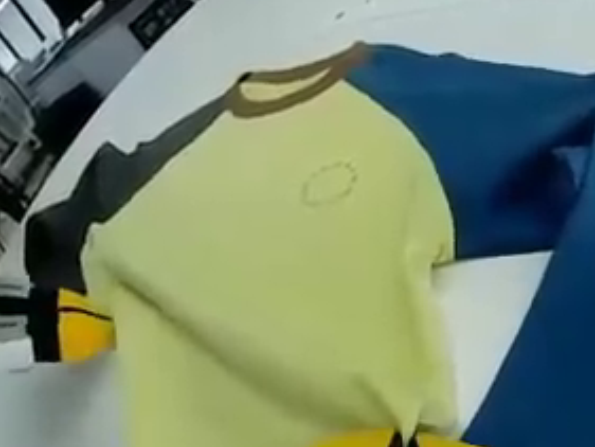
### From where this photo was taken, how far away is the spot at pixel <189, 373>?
0.208 m.

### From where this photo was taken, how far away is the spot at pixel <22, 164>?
3.459 m.

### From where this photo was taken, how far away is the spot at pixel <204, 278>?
0.240 m.

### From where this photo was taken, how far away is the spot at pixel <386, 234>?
0.210 m.

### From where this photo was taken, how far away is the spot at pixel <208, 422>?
0.186 m.

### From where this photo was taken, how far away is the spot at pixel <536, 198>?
0.170 m.

